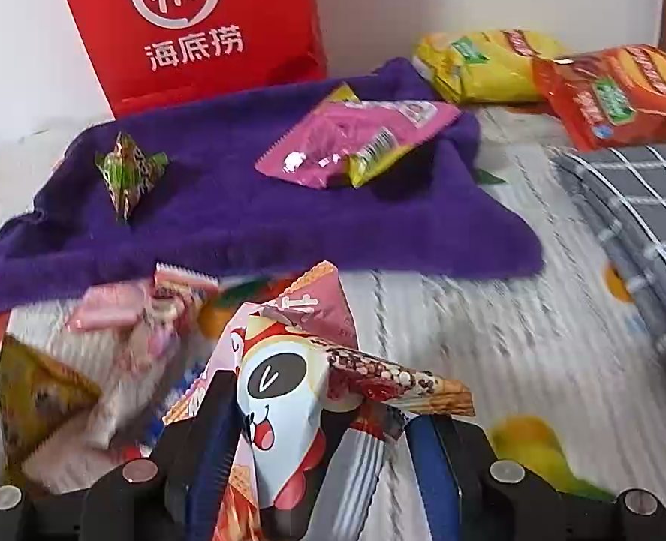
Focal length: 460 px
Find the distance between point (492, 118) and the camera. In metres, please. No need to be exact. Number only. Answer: 0.40
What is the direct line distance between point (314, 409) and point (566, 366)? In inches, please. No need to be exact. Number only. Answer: 7
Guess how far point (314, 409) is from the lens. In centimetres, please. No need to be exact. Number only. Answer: 9
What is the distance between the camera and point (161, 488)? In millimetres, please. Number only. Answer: 70
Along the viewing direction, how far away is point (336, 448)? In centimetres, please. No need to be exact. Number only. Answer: 9
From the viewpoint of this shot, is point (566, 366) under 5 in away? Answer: No
